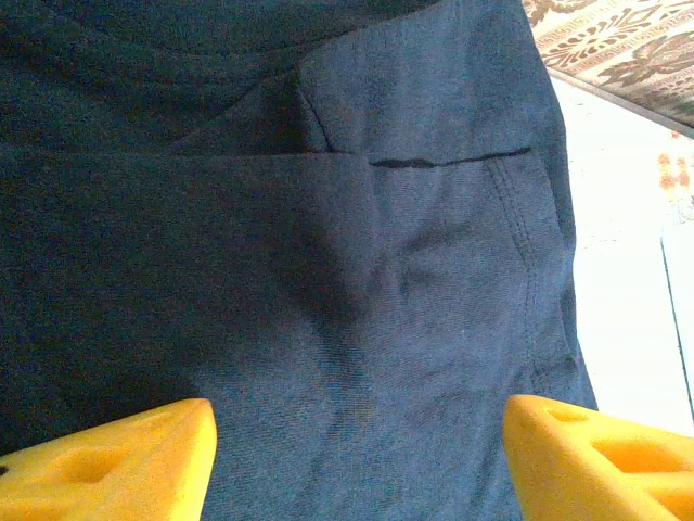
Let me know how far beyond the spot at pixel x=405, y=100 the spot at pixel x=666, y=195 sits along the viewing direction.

Roughly 6.5 in.

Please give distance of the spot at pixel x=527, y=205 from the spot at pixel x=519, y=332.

Roughly 2.1 in.

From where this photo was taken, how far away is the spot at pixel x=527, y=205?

Roughly 7.0 in.

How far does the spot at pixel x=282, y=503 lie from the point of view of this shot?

Roughly 4.4 in.

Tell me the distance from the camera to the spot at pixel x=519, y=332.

Roughly 7.0 in.

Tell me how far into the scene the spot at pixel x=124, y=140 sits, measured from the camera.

Roughly 4.0 in.

